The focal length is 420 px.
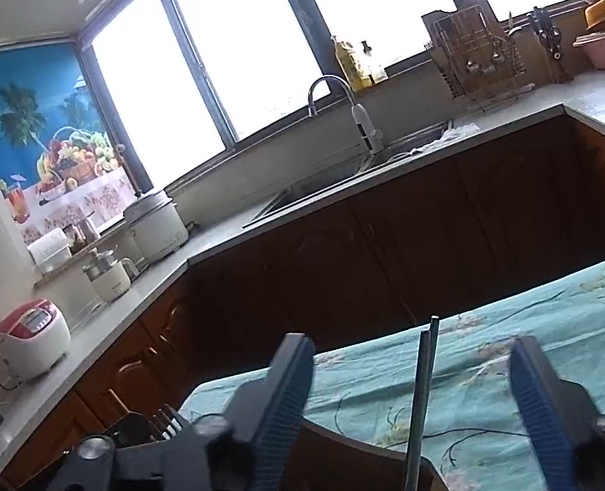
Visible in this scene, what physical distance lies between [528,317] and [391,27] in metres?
1.54

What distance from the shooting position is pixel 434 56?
1304 mm

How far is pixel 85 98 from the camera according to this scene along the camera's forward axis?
2065 mm

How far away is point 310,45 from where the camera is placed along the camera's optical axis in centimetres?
169.7

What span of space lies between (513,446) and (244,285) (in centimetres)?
130.4

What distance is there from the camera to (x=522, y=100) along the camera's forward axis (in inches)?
44.77

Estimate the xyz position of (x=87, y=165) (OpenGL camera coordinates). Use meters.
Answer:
(-1.154, 0.394, -1.993)

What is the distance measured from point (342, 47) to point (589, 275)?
4.728ft

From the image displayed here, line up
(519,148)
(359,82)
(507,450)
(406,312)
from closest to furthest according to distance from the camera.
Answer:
(507,450)
(519,148)
(406,312)
(359,82)

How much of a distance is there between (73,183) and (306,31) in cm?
132.9

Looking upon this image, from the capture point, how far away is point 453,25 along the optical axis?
49.59 inches

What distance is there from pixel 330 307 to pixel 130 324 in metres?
0.67

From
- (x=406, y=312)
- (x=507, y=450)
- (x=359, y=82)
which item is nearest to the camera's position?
(x=507, y=450)

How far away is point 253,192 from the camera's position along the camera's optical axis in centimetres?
196.8

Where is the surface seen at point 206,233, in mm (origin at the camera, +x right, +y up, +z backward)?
(-431, 51, -1866)

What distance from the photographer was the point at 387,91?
5.139 ft

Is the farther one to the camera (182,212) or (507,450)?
(182,212)

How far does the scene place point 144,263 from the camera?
1870 mm

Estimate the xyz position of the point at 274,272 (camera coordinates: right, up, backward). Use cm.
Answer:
(-9.8, -9.2, -144.6)

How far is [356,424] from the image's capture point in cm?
39.1

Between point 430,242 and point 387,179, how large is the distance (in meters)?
0.22

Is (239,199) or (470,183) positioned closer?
(470,183)

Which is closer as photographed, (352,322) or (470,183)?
(470,183)
